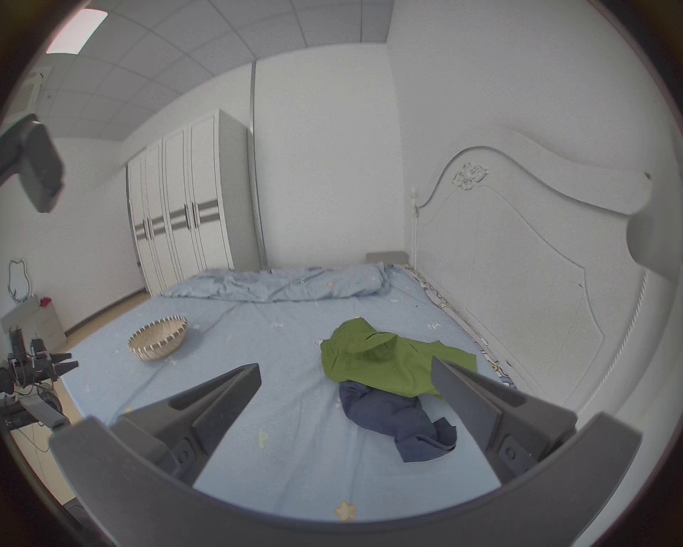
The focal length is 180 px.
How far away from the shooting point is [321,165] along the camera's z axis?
1685mm

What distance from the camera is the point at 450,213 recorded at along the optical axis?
726mm

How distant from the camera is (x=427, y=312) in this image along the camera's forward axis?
733 mm

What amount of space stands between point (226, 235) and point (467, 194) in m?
1.697

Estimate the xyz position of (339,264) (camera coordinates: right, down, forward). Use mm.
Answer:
(-16, -105, 1959)

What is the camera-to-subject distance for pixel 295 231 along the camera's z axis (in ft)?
6.257

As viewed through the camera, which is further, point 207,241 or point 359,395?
point 207,241

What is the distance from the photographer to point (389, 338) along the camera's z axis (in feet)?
1.089

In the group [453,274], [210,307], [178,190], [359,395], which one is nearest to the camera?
[359,395]

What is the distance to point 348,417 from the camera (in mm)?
330

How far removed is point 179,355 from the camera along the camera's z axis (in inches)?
19.98

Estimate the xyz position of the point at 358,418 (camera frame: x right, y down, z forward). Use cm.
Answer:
(3.5, 28.1, 30.1)

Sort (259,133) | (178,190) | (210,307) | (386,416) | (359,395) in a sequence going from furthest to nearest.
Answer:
(259,133), (178,190), (210,307), (359,395), (386,416)

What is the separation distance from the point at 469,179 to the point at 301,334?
0.841m

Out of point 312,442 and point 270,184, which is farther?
point 270,184

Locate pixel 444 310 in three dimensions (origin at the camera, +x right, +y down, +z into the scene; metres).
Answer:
(0.445, 0.157, 0.720)

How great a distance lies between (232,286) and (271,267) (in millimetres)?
1026

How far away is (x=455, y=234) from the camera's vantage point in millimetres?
703

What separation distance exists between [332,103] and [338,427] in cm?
234.4

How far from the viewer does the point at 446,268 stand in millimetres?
816

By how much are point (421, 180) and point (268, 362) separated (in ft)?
4.196

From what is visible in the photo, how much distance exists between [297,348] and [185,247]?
67.96 inches

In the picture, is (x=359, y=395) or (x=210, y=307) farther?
(x=210, y=307)
